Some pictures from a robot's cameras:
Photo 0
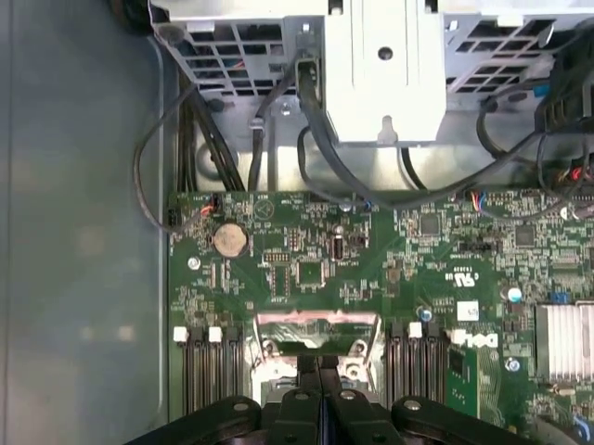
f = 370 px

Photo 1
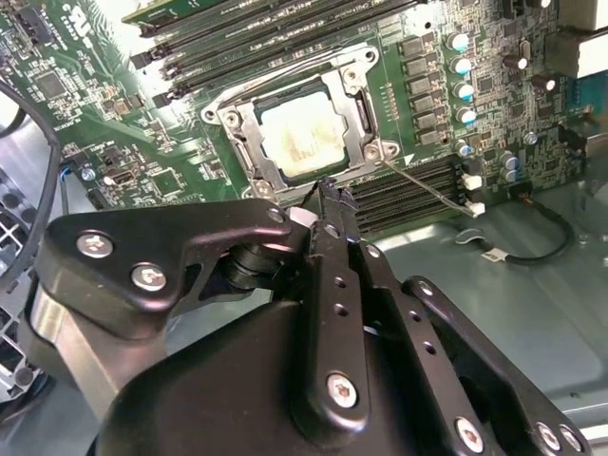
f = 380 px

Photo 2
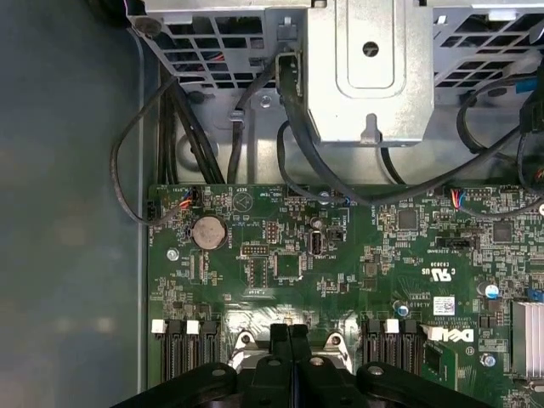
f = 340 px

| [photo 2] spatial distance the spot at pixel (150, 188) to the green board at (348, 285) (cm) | 13.8 |
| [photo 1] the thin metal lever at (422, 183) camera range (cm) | 23.9 |
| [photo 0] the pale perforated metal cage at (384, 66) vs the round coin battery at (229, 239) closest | pale perforated metal cage |
